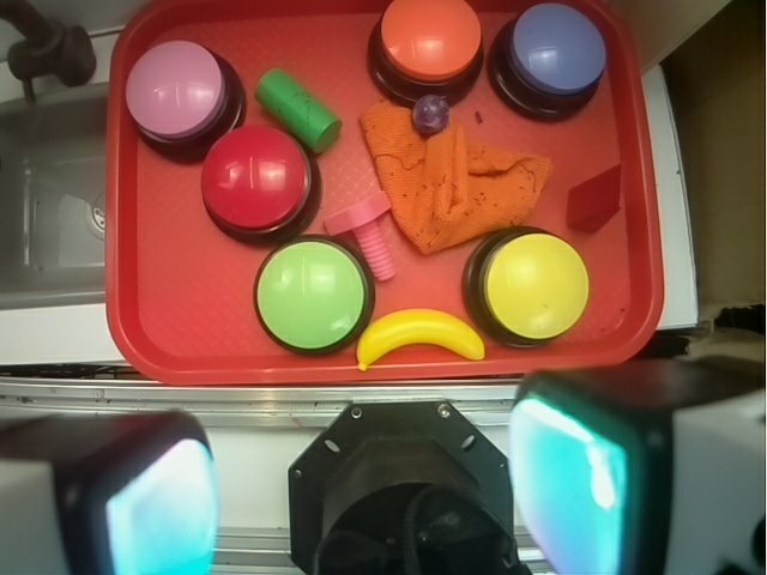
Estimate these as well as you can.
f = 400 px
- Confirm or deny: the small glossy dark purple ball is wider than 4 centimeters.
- No.
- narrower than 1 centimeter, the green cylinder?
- No.
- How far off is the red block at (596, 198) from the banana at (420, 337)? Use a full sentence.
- As the crow flies, the banana to the red block is 15.6 centimeters.
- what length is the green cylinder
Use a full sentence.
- The true length of the green cylinder, not its pixel size, is 6.7 centimeters.
